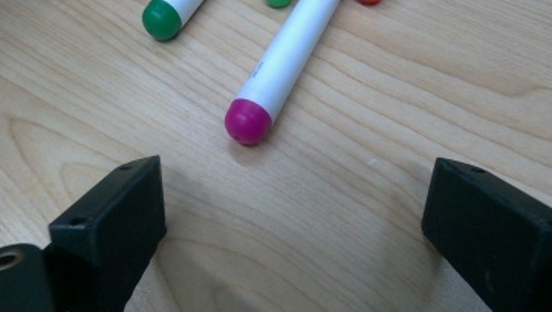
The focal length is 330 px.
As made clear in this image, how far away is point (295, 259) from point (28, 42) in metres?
0.142

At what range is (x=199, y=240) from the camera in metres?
0.100

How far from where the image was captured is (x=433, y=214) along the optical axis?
8.8 centimetres

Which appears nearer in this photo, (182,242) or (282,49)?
(182,242)

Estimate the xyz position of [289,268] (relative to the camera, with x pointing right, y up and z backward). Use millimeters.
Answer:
(4, -33, -97)

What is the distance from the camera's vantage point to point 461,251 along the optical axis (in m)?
0.078

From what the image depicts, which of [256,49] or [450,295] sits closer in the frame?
[450,295]

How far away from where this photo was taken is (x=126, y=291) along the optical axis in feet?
0.223

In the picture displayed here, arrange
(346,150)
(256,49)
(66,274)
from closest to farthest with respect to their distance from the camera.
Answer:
1. (66,274)
2. (346,150)
3. (256,49)

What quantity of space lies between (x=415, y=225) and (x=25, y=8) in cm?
18.6

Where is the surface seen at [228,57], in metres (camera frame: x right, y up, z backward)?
(-0.019, 0.040, -0.135)

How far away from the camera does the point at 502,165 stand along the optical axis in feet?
0.378

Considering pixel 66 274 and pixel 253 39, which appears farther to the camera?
pixel 253 39

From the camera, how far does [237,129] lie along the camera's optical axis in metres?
0.108

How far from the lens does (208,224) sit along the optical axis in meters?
0.102

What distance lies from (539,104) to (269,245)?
114 millimetres

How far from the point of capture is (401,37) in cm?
14.3

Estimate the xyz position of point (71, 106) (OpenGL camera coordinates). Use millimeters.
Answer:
(-77, 19, -122)

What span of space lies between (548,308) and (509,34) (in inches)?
4.96

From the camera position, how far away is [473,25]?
0.148m

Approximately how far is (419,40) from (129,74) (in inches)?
4.74

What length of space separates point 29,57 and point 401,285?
16.3cm

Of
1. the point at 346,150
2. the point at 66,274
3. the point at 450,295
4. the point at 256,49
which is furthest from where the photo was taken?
the point at 256,49
